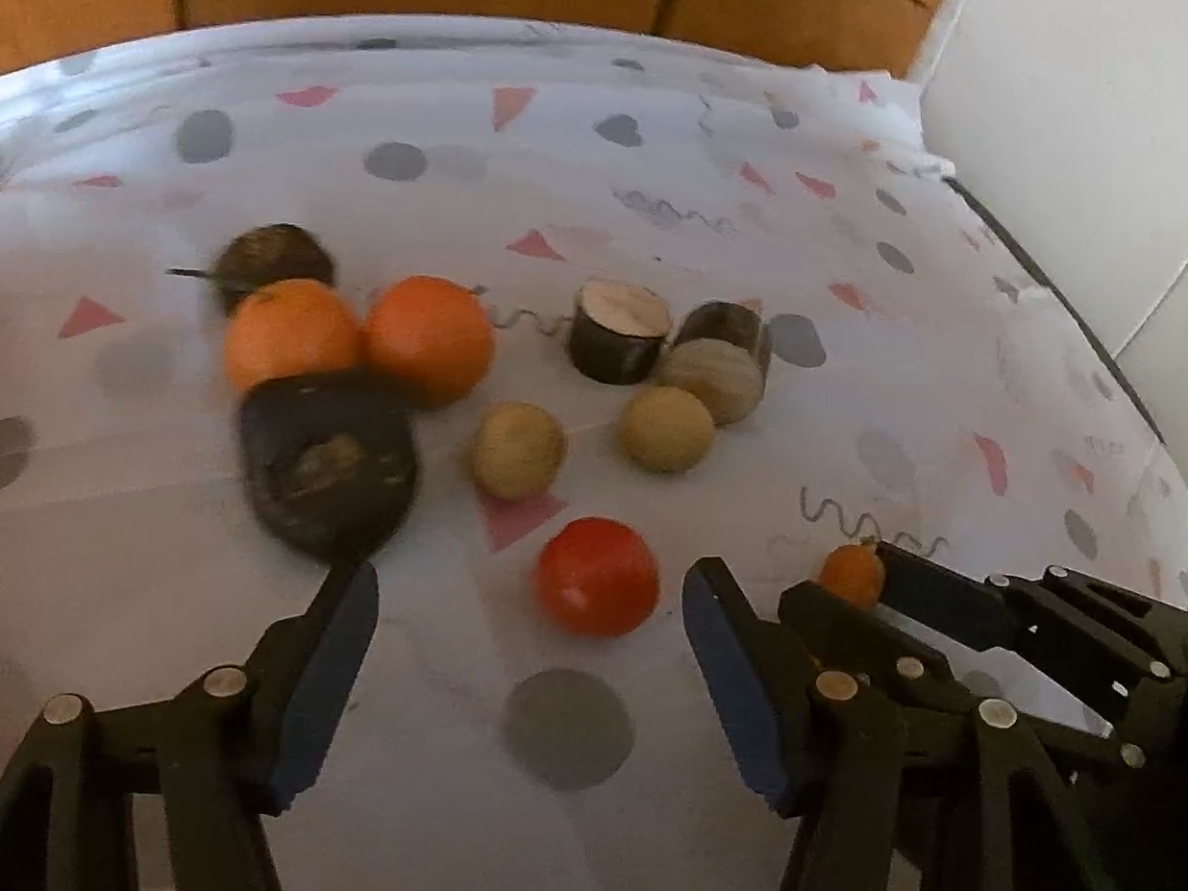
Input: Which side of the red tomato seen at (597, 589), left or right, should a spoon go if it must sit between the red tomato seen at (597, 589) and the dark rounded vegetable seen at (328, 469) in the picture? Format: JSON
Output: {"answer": "left"}
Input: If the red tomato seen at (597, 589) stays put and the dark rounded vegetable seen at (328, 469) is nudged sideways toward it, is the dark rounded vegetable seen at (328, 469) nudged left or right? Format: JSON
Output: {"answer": "right"}
